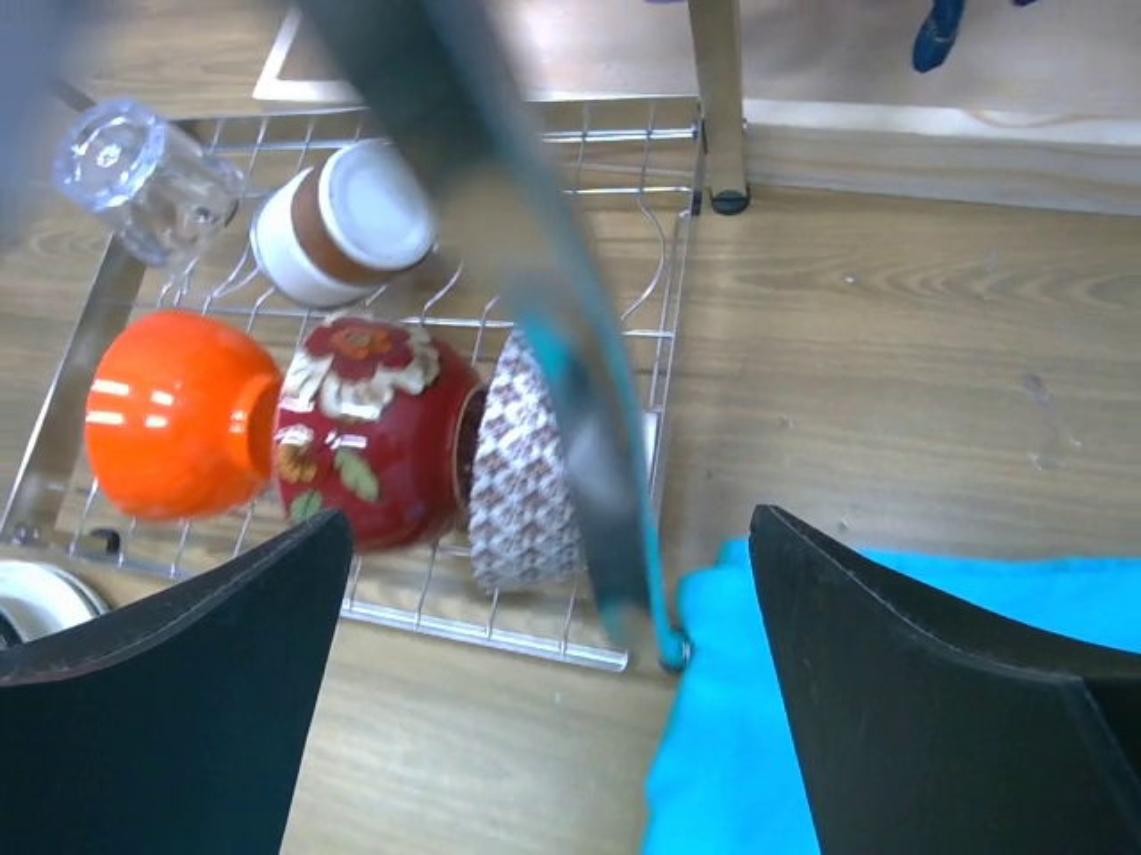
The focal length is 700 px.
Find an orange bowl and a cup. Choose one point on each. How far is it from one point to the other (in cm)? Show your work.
Orange bowl: at (184, 390), depth ≈ 31.6 cm
Cup: at (350, 223), depth ≈ 34.4 cm
Offset across the image ≈ 10.8 cm
Depth offset = 34.4 − 31.6 = 2.8 cm
Distance = √(offset across the image² + depth offset²) = √(10.8² + 2.8²) = 11.2 cm
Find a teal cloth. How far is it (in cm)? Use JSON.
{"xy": [722, 788], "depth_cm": 28.9}
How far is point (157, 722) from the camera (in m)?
0.081
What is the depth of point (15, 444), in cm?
50.8
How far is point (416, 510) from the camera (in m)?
0.279
